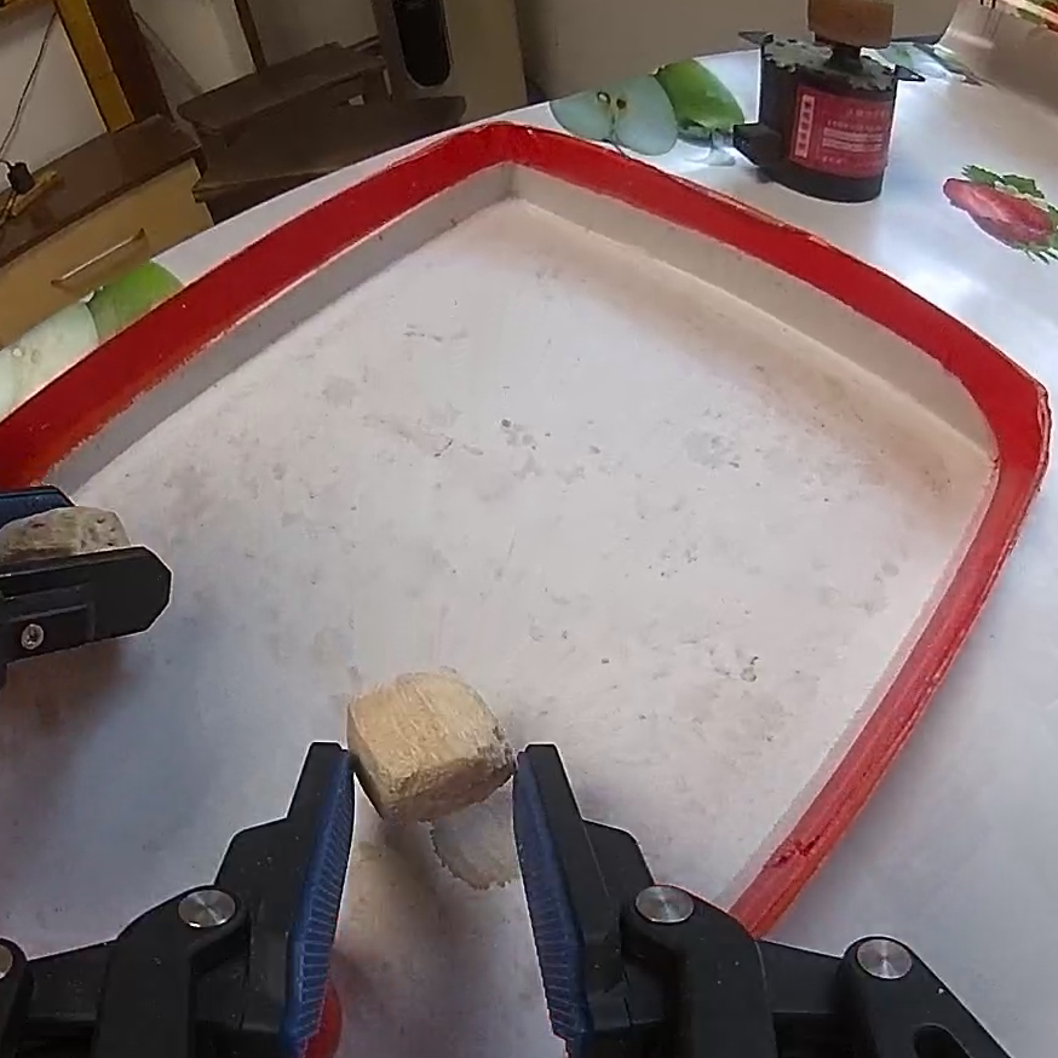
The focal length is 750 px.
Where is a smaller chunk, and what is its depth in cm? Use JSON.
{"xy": [431, 748], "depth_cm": 11.6}
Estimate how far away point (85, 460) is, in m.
0.200
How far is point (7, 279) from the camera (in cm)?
132.8
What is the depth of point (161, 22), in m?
1.414
